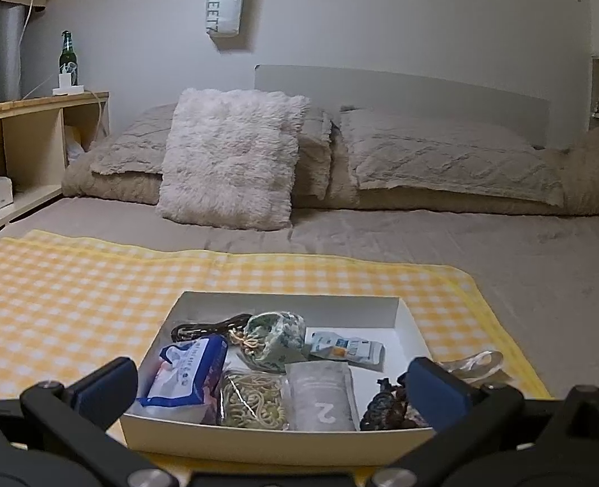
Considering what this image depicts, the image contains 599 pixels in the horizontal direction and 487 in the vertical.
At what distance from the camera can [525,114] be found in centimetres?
142.0

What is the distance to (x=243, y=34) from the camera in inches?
52.30

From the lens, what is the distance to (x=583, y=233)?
102.2 cm

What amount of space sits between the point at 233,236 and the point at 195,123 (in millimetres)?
328

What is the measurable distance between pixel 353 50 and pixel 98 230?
1029mm

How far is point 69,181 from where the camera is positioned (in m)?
1.107

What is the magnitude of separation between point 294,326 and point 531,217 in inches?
38.52

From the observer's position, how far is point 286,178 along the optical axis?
1.009 metres

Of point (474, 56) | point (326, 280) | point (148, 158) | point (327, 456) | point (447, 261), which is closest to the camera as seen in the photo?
point (327, 456)

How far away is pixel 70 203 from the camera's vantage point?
1.078m

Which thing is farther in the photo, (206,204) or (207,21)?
(207,21)

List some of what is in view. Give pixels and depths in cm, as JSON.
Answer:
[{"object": "pouches", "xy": [187, 372], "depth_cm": 36.6}, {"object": "checked cloth", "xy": [41, 293], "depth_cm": 60.8}]

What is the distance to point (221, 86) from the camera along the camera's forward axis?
1.397 meters

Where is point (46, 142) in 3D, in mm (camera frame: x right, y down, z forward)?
(-778, -321, 1099)

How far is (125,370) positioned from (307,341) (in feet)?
1.513

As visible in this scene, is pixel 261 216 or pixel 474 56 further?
pixel 474 56

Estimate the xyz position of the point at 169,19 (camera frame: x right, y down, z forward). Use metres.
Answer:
(-0.454, -0.808, 1.295)

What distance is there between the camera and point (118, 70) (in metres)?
1.355
